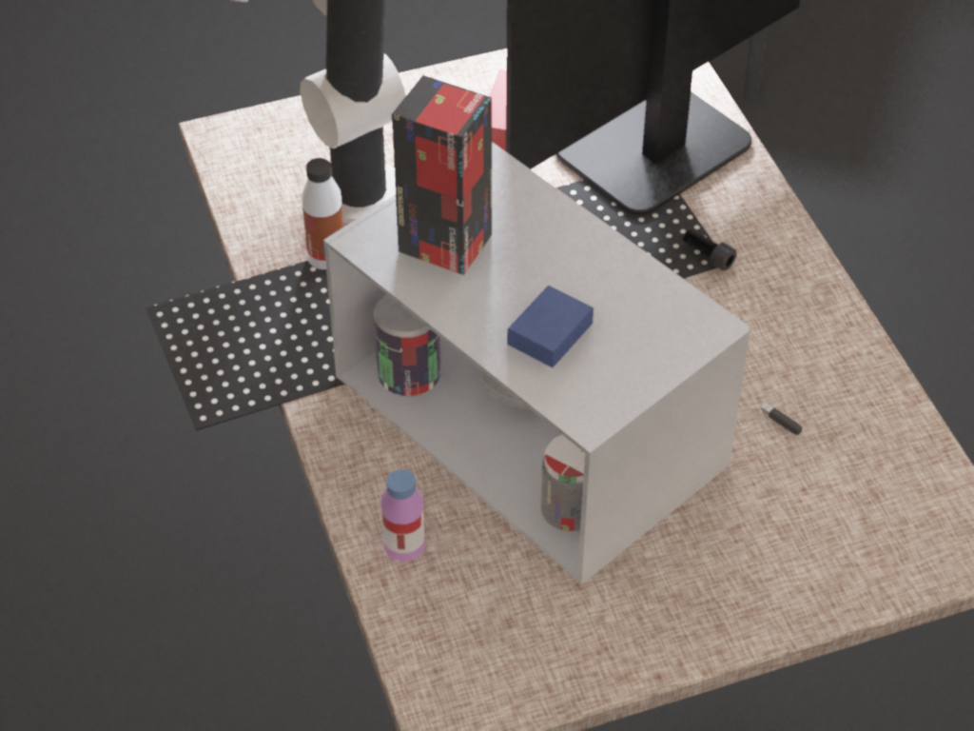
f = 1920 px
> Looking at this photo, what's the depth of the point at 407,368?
about 217 centimeters
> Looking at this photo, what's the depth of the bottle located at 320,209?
about 227 centimeters
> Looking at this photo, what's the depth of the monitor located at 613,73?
about 232 centimeters
